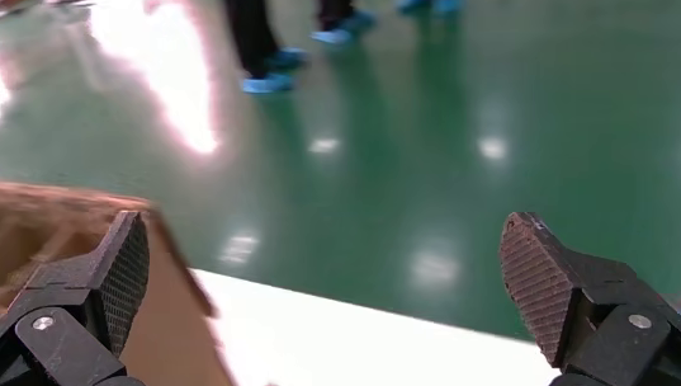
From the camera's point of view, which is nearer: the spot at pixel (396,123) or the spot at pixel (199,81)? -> the spot at pixel (396,123)
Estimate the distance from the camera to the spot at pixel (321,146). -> ~2.48 m
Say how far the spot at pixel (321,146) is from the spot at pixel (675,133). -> ~1.33 m
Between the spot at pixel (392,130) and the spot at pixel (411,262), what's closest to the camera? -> the spot at pixel (411,262)
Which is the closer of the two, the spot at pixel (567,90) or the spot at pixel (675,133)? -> the spot at pixel (675,133)
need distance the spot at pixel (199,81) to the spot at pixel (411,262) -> ~2.15 m
